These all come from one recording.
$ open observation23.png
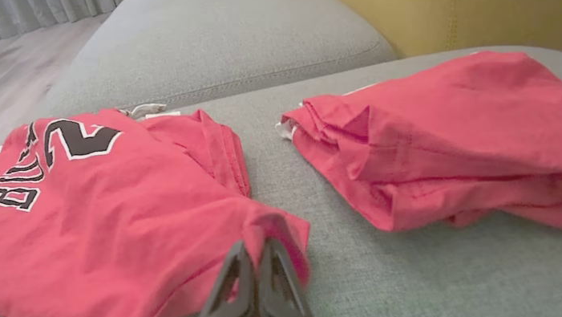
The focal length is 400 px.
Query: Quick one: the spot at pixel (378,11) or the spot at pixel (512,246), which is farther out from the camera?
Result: The spot at pixel (378,11).
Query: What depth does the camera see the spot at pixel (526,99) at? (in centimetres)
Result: 23 cm.
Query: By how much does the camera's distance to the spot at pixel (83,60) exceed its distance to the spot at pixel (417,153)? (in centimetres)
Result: 51 cm.
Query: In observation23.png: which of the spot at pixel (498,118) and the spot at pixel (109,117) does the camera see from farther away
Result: The spot at pixel (109,117).
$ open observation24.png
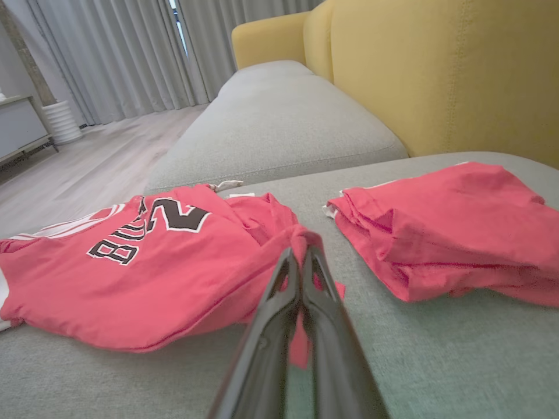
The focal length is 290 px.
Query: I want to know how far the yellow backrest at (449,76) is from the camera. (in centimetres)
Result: 46 cm.
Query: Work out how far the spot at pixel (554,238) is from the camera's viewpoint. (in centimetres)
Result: 17 cm.
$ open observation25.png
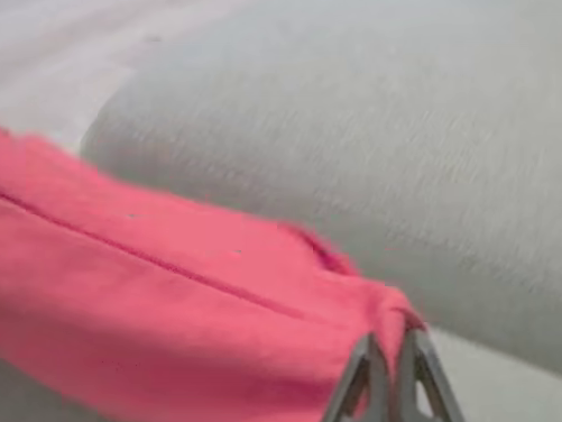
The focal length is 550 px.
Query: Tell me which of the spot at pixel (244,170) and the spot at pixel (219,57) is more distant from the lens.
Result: The spot at pixel (219,57).
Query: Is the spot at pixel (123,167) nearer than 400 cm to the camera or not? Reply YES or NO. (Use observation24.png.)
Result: YES.
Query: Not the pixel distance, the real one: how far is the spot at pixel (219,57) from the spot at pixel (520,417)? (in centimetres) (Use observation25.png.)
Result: 35 cm.
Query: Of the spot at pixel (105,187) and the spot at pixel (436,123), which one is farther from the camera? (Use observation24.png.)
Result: The spot at pixel (105,187).
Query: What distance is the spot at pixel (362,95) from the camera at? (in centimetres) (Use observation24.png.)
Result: 91 cm.
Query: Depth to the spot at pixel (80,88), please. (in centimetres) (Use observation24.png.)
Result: 342 cm.
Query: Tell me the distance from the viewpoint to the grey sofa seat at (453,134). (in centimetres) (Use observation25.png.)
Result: 40 cm.
